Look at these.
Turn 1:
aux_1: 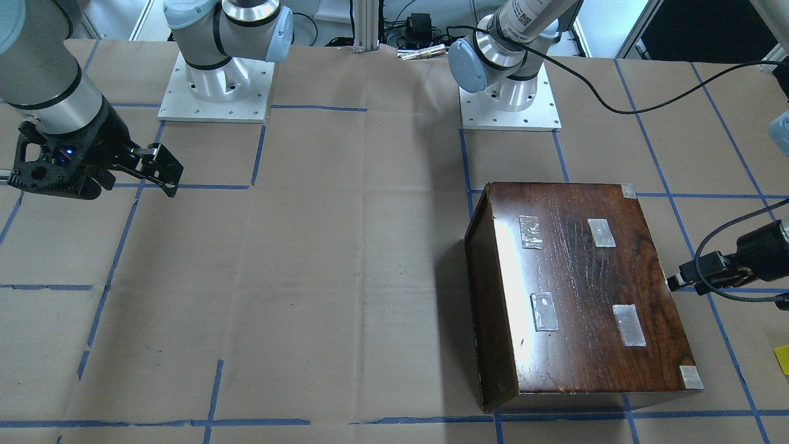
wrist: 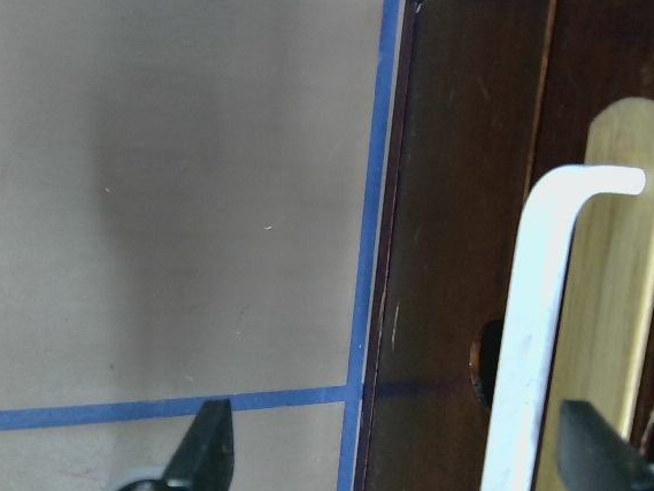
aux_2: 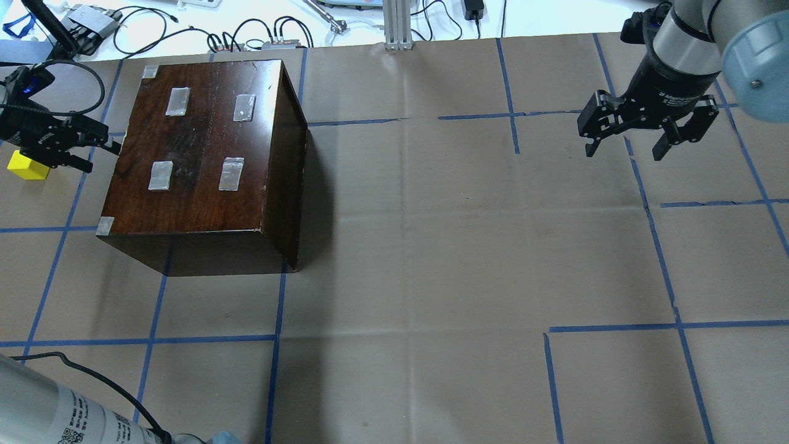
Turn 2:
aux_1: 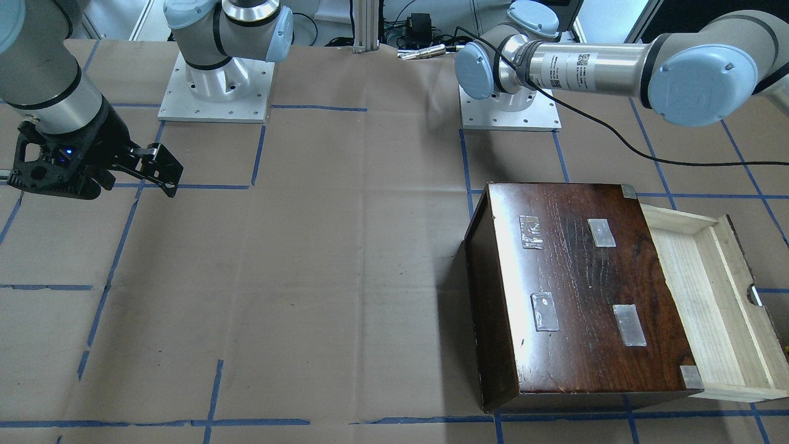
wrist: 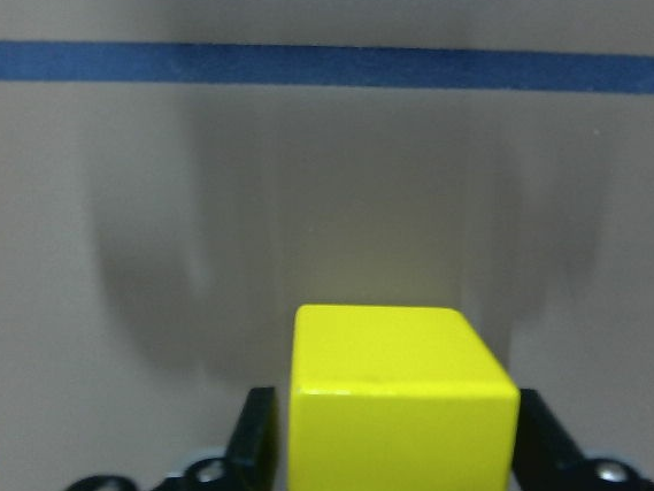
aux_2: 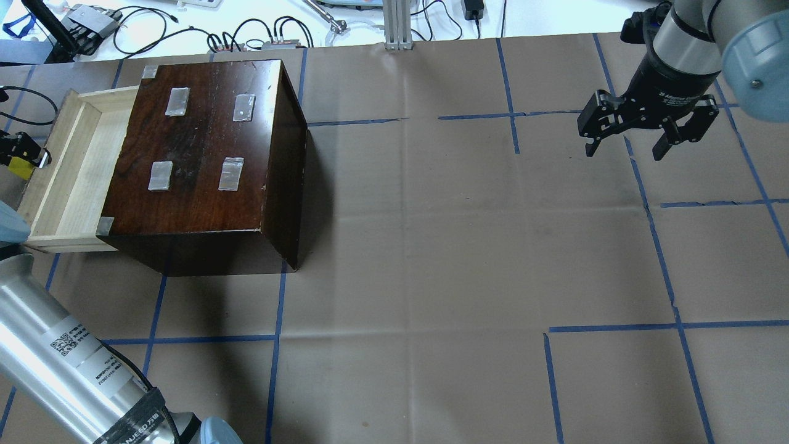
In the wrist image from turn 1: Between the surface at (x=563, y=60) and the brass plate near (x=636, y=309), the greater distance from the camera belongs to the surface at (x=563, y=60).
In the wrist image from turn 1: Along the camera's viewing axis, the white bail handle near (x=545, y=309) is 16 cm out.
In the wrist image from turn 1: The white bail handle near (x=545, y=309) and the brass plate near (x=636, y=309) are 3 cm apart.
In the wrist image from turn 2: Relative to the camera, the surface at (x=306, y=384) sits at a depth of 12 cm.
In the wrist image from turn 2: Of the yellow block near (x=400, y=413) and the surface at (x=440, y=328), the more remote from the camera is the surface at (x=440, y=328).
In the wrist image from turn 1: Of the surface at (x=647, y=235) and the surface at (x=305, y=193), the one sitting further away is the surface at (x=305, y=193).
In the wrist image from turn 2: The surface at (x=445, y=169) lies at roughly 16 cm from the camera.
